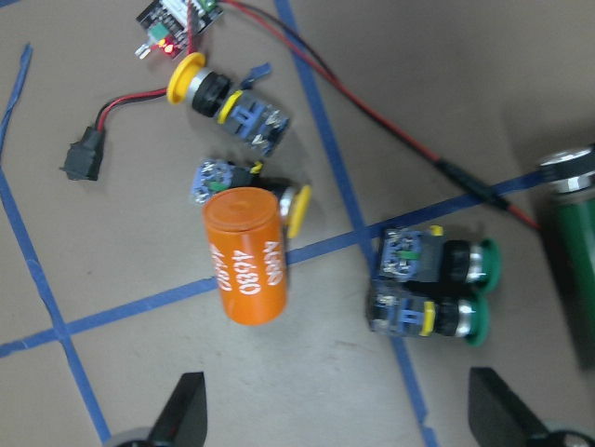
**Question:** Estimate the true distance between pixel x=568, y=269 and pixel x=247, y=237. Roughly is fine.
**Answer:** It's about 23 centimetres.

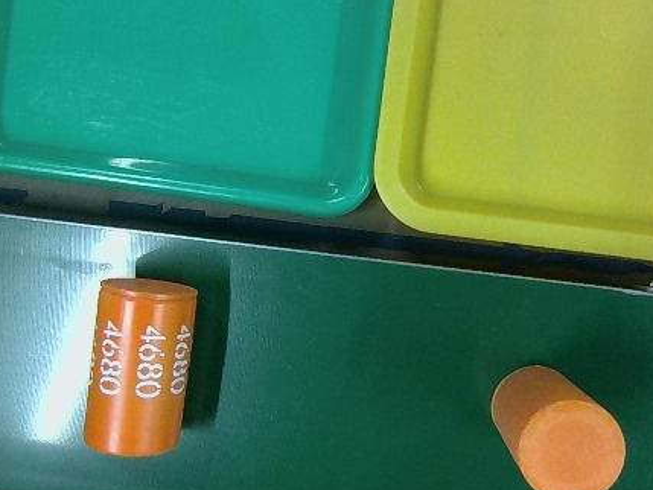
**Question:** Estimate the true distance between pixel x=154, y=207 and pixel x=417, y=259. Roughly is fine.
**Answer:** It's about 17 centimetres.

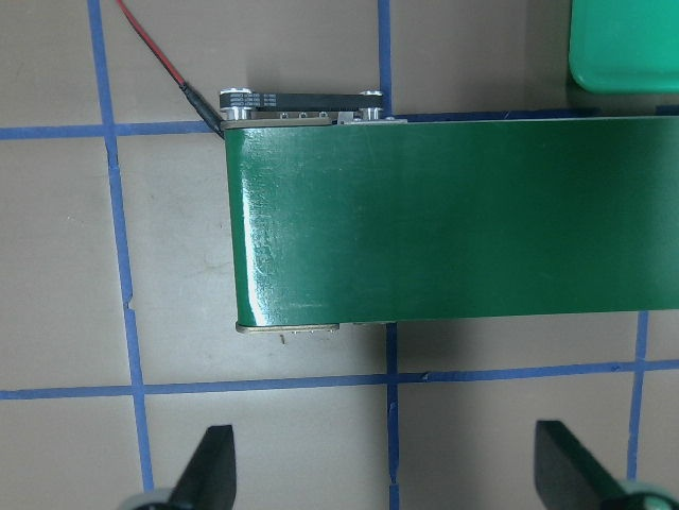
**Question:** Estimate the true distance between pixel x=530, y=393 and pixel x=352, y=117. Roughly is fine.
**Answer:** It's about 31 centimetres.

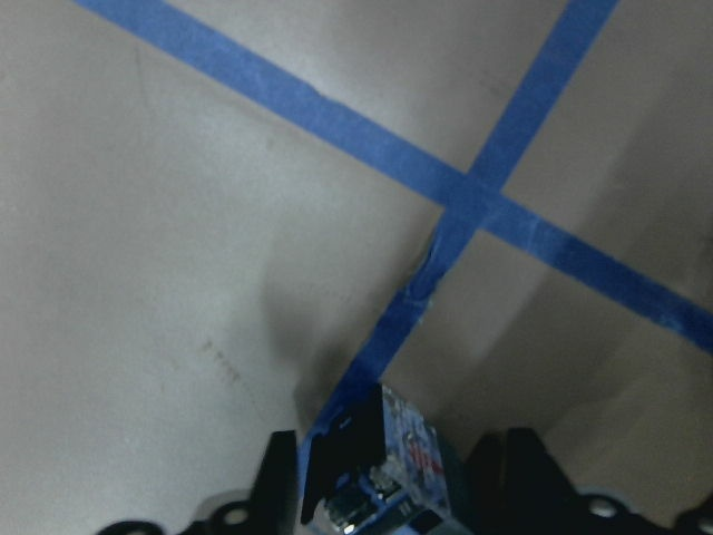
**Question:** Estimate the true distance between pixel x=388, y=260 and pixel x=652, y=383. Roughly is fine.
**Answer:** It's about 9 centimetres.

